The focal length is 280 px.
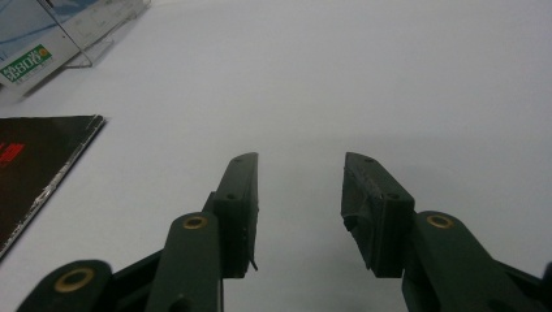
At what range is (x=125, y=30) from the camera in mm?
343

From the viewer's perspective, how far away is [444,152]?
0.464 feet

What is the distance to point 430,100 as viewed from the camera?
0.536 ft

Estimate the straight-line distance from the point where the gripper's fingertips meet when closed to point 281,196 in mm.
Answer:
40

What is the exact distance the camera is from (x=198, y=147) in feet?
0.612

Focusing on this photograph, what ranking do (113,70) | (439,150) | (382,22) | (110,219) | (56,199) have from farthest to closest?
(113,70), (382,22), (56,199), (110,219), (439,150)

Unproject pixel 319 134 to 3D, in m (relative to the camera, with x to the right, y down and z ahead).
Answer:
(0.026, -0.013, 0.168)

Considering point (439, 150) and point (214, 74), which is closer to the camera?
point (439, 150)

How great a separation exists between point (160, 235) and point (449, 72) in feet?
0.640

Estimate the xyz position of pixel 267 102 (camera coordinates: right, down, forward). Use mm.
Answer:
(-5, -38, 197)

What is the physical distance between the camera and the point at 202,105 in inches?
8.38

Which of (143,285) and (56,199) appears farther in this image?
(56,199)

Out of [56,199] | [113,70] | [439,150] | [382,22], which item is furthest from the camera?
[113,70]

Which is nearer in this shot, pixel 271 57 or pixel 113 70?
pixel 271 57

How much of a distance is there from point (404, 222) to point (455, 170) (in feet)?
0.274

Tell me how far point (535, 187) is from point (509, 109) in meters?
0.047

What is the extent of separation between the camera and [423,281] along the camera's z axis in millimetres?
63

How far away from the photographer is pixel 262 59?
9.13 inches

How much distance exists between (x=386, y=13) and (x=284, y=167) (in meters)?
0.160

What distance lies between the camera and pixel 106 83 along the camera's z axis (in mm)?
271

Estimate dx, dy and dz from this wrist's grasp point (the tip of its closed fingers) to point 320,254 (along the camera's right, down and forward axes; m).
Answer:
(0.011, 0.037, 0.014)

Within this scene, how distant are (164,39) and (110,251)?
0.758ft

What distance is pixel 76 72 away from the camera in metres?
0.305

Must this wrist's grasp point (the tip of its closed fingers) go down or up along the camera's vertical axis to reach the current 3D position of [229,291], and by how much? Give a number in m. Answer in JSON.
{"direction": "down", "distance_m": 0.054}

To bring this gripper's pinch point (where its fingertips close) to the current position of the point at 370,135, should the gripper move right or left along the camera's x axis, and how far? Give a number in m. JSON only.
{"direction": "right", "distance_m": 0.045}

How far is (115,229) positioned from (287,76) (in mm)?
151

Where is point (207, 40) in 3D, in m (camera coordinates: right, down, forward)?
(-0.066, -0.112, 0.274)
